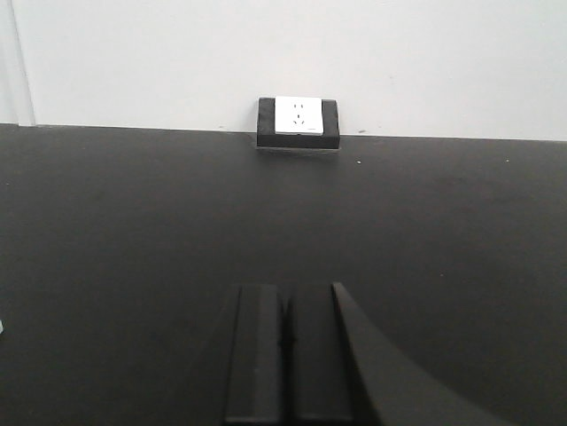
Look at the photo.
<question>Do you know how wide the wall socket @ column 298, row 114 is (cm)? A rough figure will do.</question>
<answer>9 centimetres</answer>
